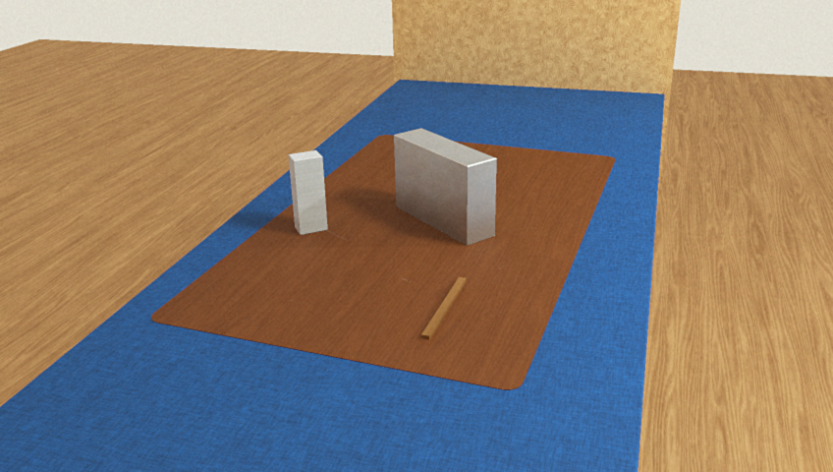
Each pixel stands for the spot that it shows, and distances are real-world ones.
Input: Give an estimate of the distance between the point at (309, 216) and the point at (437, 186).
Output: 163 mm
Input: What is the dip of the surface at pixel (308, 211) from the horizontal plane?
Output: 90°
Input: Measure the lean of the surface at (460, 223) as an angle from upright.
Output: 0°
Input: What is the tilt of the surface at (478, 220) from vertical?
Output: 0°
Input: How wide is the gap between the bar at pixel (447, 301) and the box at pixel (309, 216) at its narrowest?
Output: 211 mm
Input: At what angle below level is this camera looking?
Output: 25°
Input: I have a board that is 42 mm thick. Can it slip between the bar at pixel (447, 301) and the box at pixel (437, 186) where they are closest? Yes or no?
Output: Yes
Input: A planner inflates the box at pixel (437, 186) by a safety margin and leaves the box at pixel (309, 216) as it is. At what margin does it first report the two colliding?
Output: 105 mm
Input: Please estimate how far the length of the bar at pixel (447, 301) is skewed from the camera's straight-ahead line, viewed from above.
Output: 20°
